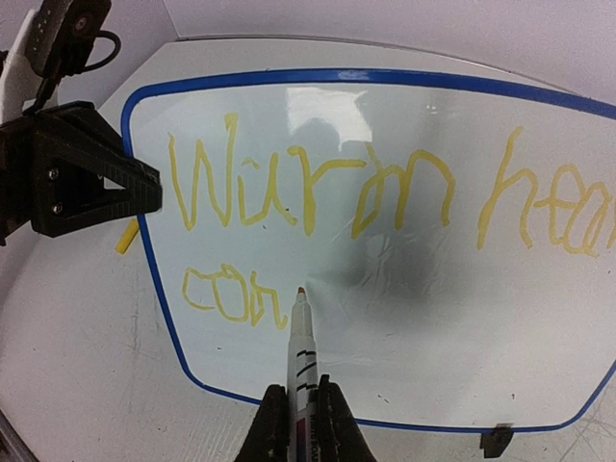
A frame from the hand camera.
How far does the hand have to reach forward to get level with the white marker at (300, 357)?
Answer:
about 14 millimeters
